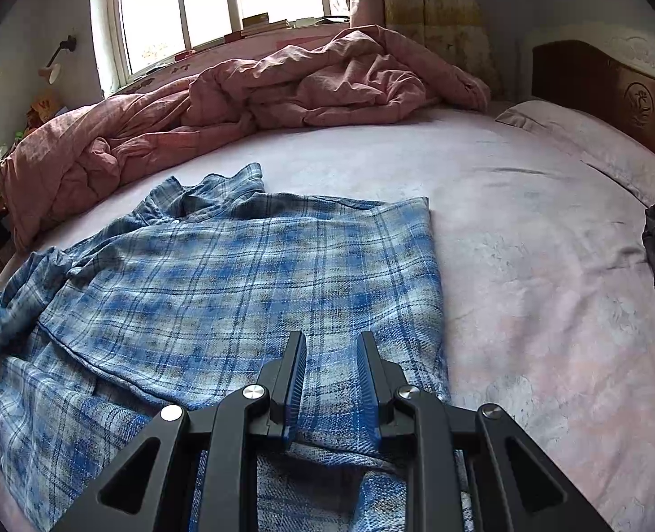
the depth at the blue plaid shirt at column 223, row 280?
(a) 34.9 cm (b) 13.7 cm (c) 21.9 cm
c
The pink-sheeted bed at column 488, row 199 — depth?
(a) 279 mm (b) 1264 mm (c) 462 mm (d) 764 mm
a
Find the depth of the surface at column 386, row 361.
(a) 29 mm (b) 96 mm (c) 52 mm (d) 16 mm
b
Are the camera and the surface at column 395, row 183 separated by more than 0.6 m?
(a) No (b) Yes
a
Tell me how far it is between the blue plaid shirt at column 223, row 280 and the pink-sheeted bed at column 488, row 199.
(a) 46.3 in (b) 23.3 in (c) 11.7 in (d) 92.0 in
c
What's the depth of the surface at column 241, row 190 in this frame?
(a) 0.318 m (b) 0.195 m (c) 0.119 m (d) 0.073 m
a
